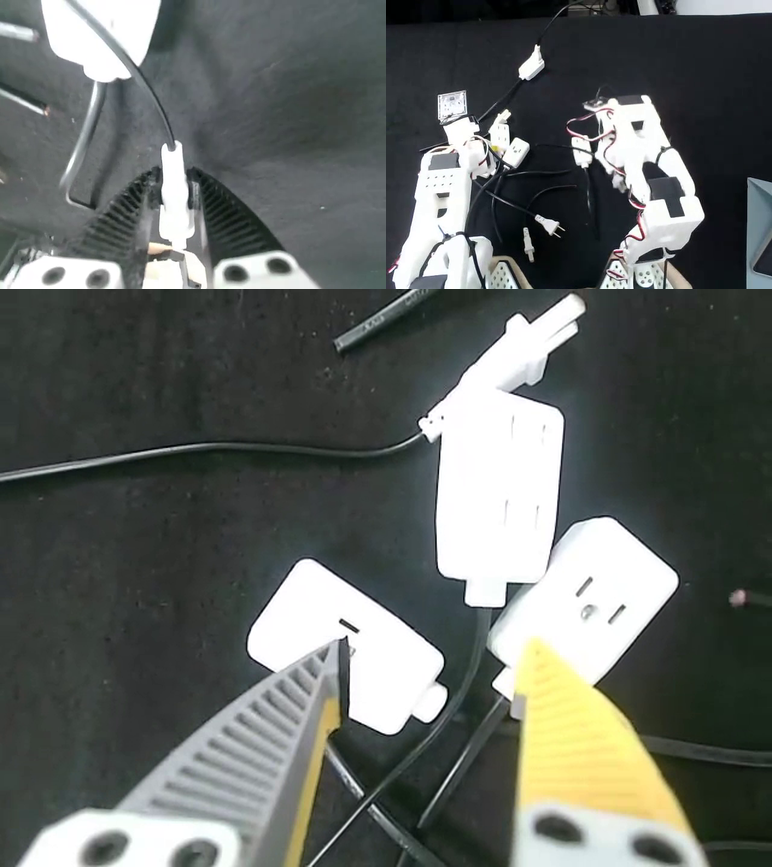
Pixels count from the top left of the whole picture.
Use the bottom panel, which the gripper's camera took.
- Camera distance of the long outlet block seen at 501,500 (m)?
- 0.142m
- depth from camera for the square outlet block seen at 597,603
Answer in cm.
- 14.8cm
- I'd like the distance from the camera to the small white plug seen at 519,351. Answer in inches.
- 5.7in
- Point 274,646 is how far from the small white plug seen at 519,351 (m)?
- 0.101m
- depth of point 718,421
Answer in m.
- 0.168m
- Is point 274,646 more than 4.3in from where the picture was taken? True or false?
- True
